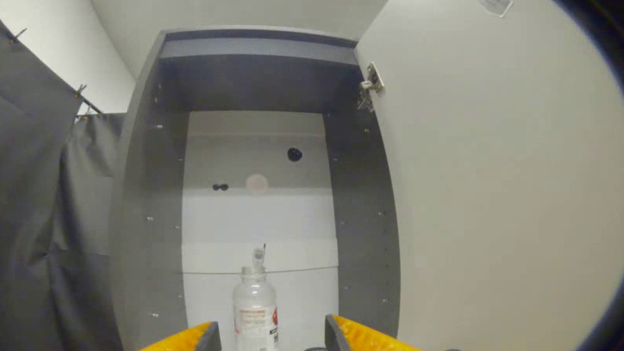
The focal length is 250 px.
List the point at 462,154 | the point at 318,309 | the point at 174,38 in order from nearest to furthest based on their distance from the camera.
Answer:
the point at 462,154 → the point at 174,38 → the point at 318,309

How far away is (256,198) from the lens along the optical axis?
58.5cm

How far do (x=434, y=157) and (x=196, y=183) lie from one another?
0.510 metres

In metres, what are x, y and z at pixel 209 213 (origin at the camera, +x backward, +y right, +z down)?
(-0.540, -0.238, 0.100)

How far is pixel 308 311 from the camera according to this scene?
0.521m

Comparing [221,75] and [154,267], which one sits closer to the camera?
[154,267]

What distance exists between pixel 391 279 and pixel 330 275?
24.1cm

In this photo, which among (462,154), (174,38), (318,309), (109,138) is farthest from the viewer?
(109,138)

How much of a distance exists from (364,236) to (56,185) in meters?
1.309

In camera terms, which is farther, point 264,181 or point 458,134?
point 264,181

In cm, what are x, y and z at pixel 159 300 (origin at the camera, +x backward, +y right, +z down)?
(-30.1, -23.9, 23.3)

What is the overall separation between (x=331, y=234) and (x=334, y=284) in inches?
5.63

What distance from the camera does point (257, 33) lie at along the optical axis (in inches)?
15.82

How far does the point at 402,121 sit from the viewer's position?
340 millimetres

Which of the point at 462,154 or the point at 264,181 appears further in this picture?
the point at 264,181

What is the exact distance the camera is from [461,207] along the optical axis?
23.9cm

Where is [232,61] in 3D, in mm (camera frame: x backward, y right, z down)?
(-401, -135, -243)

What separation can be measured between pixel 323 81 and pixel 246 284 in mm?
469

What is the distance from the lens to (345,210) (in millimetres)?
557

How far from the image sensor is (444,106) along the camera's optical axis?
260mm

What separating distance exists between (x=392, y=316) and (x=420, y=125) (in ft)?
1.064

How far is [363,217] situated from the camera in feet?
1.552

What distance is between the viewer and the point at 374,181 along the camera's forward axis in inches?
17.25
